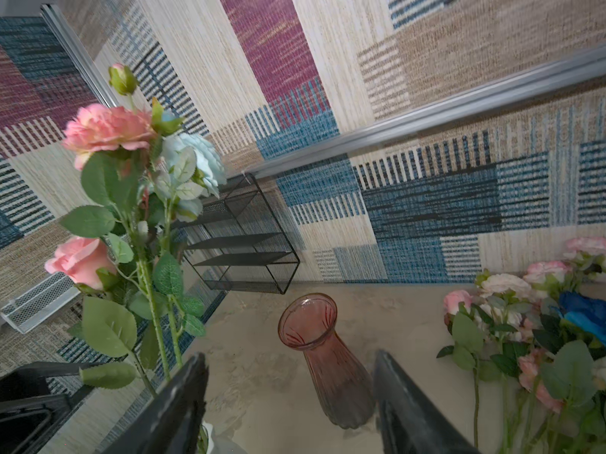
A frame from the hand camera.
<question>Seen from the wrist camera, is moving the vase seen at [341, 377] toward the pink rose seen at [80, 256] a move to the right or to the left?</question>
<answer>left</answer>
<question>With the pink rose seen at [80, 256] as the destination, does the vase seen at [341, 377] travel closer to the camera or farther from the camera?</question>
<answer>closer</answer>
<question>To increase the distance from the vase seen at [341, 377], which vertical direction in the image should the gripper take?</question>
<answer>up</answer>
